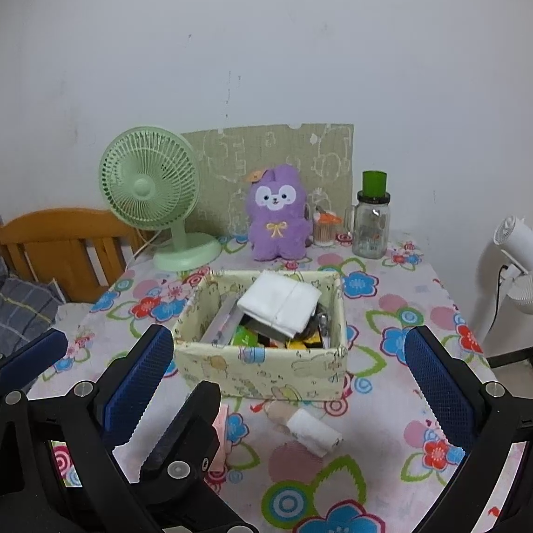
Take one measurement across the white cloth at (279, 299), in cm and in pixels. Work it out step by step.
Physical size ~ 6.8 cm
Opposite edges: (266, 324), (291, 278)
Size in pixels = sqrt((291 - 266)**2 + (324 - 278)**2) = 52 px
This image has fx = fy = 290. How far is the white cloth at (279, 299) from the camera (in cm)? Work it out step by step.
Depth = focal length * physical size / size in pixels = 290 * 6.8 / 52 = 37.9 cm
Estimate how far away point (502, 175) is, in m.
0.64
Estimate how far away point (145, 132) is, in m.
0.44
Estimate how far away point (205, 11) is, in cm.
49.9
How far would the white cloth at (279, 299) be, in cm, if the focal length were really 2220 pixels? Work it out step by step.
Depth = focal length * physical size / size in pixels = 2220 * 6.8 / 52 = 290.3 cm
